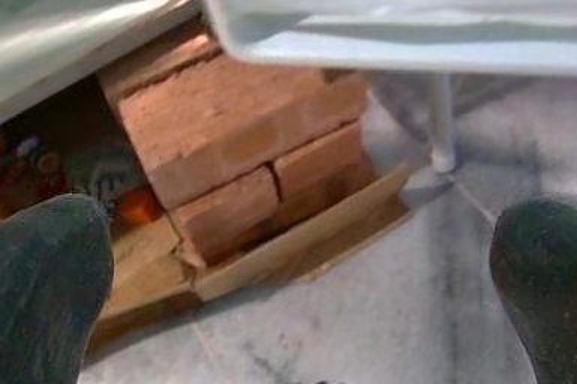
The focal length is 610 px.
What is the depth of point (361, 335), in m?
0.617
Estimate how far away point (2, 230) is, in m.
0.077
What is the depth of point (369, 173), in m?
0.654
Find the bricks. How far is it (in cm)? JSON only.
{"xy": [236, 132], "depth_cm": 52.4}
